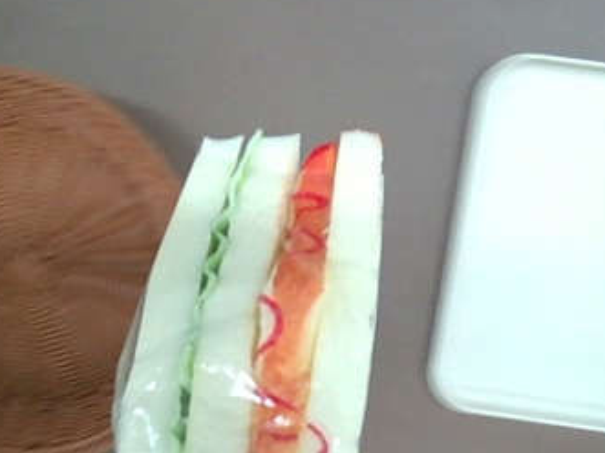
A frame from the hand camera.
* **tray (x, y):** (x=583, y=273)
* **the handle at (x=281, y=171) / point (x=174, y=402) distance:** not in the image
